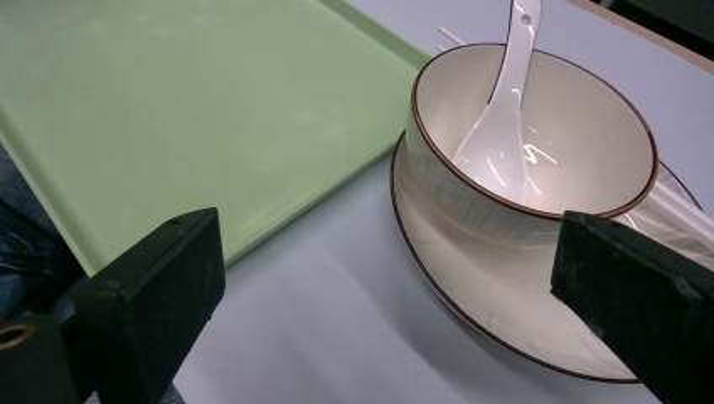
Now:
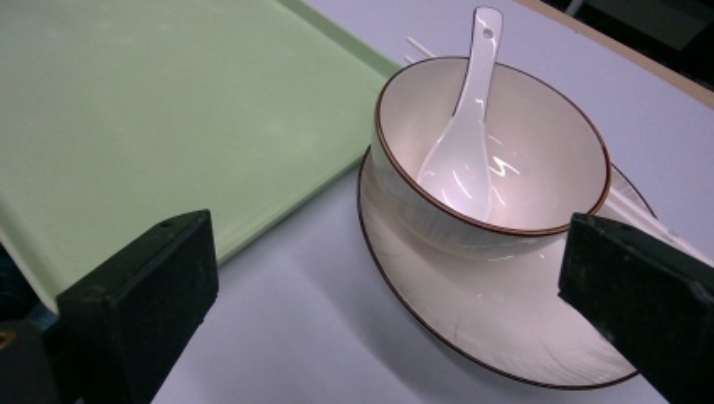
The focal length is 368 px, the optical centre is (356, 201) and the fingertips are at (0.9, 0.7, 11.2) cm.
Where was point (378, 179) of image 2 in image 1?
[412, 165]
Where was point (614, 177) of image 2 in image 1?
[660, 168]
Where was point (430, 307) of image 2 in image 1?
[464, 294]
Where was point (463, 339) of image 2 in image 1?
[498, 327]
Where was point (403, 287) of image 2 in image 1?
[437, 273]
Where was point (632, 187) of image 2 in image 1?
[676, 180]
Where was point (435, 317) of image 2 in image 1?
[469, 305]
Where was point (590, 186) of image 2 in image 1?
[633, 175]
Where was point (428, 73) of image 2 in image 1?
[463, 60]
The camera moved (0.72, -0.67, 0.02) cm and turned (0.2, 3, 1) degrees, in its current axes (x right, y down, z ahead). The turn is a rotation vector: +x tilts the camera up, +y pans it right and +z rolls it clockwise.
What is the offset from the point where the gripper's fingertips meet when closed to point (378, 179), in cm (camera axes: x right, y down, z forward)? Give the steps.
In image 1: (412, 165)
Lens distortion: small
With the camera's turn undone = (412, 165) rotated by (-0.2, -3, -1) degrees = (392, 166)
Disparity in x = 392 - 378 = 14 px
Pixels from centre = 392 - 356 = 36 px
Depth = (focal length · move right - pixels from centre · move ahead) / disparity = (368 · 0.72 - 36 · 0.02) / 14 = (264.96 - 0.72) / 14 = 264.24 / 14 = 18.9 cm
Right of the camera = (x - centre x) · depth / focal length = (378 - 356) · 18.9 / 368 = 1.1 cm
Down from the camera = (y - centre y) · depth / focal length = (179 - 201) · 18.9 / 368 = -1.1 cm
Offset = (right, down, depth) - fingertips = (1.1, -1.1, 18.9) - (0.9, 0.7, 11.2) = (0.2, -1.8, 7.7) cm
Is that point where the fingertips would close? no
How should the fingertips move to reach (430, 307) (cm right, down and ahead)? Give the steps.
In image 1: (464, 294)
Lens distortion: small
With the camera's turn undone = (464, 294) rotated by (-0.2, -3, -1) degrees = (445, 292)
Disparity in x = 445 - 430 = 15 px
Pixels from centre = 445 - 356 = 89 px
Depth = (focal length · move right - pixels from centre · move ahead) / disparity = (368 · 0.72 - 89 · 0.02) / 15 = (264.96 - 1.78) / 15 = 263.18 / 15 = 17.5 cm
Right of the camera = (x - centre x) · depth / focal length = (430 - 356) · 17.5 / 368 = 3.5 cm
Down from the camera = (y - centre y) · depth / focal length = (307 - 201) · 17.5 / 368 = 5.0 cm
Offset = (right, down, depth) - fingertips = (3.5, 5.0, 17.5) - (0.9, 0.7, 11.2) = (2.6, 4.3, 6.3) cm
Is that point where the fingertips would close? no
